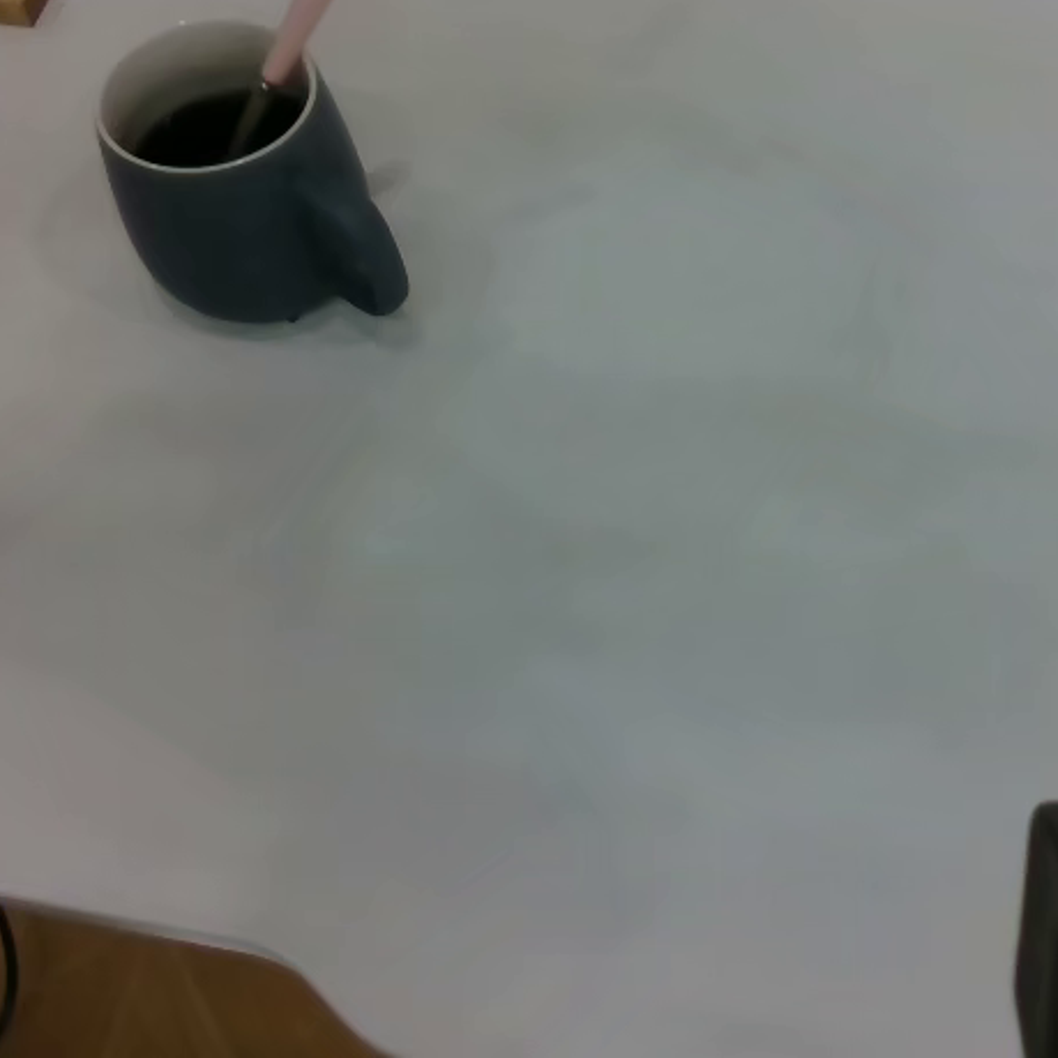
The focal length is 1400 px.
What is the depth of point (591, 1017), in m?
0.447
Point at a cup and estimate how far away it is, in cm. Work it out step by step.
Location: (259, 238)
Endpoints: (130, 235), (351, 140)
Size in pixels = sqrt((351 - 130)**2 + (235 - 140)**2) = 241 px
Physical size ~ 9.0 cm
Depth = focal length * physical size / size in pixels = 1400 * 9.0 / 241 = 52.3 cm
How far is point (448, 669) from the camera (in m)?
0.507
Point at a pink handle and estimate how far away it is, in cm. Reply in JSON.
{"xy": [289, 42], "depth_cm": 53.2}
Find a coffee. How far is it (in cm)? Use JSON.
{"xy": [192, 137], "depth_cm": 56.6}
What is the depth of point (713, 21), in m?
0.683
